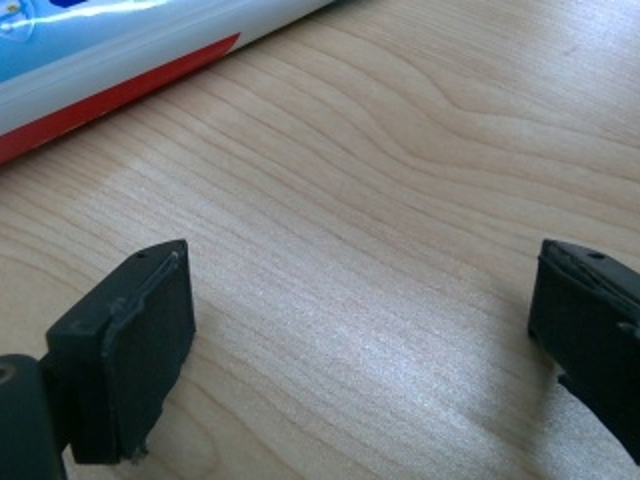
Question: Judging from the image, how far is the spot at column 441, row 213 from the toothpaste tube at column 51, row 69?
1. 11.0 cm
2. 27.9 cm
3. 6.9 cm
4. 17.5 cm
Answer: 1. 11.0 cm

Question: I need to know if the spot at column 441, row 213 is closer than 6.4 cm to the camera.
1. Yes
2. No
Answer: 2. No

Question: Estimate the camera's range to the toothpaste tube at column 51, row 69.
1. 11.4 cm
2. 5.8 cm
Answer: 1. 11.4 cm

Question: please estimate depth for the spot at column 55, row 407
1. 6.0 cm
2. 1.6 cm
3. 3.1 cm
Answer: 1. 6.0 cm

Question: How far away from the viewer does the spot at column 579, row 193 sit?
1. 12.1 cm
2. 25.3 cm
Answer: 1. 12.1 cm

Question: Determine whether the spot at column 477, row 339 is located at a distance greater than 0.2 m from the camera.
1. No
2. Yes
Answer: 1. No

